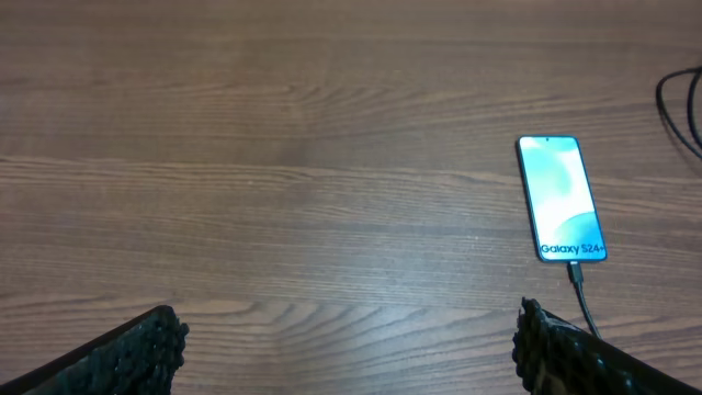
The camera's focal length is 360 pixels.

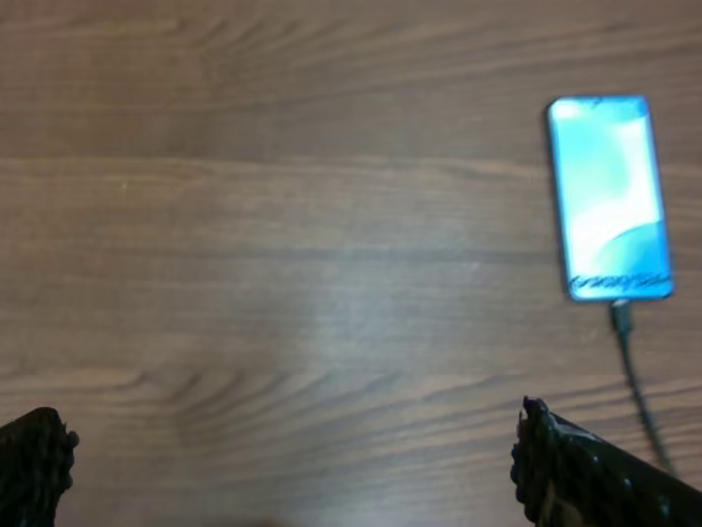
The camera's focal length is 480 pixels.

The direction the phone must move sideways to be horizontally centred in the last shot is left.
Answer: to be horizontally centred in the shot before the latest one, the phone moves left.
